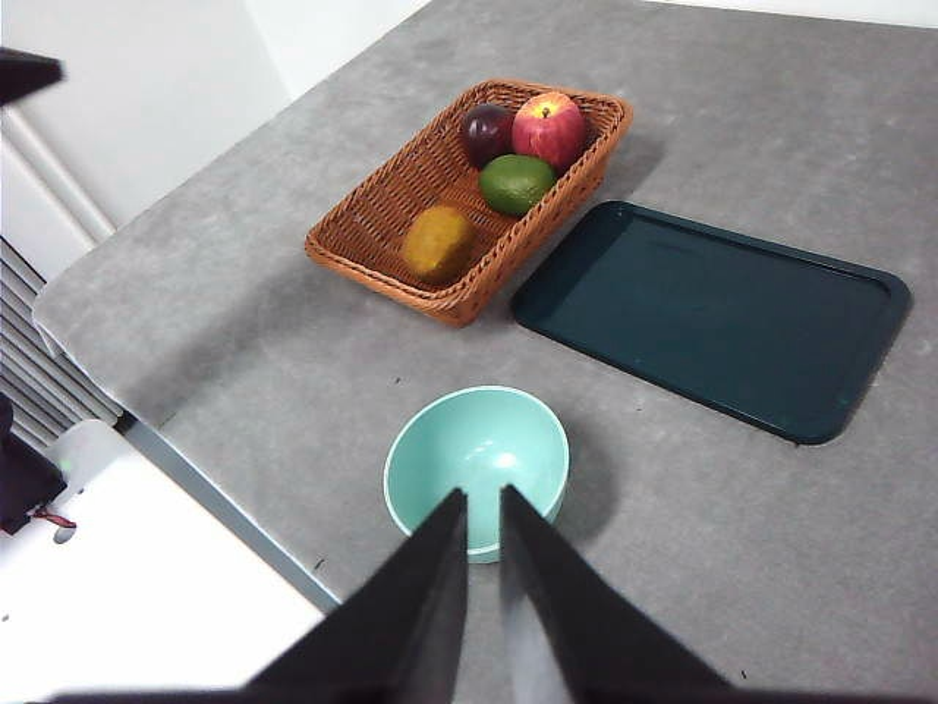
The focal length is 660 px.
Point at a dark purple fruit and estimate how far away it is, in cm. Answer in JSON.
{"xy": [487, 123], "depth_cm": 63.6}
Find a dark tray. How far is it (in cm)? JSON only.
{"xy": [764, 330], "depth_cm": 48.8}
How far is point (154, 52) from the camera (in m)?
1.369
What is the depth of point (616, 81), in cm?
75.4
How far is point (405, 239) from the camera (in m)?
0.587
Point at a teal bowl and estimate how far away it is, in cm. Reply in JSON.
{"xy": [484, 439], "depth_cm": 45.9}
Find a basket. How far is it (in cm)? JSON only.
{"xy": [356, 241], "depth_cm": 63.1}
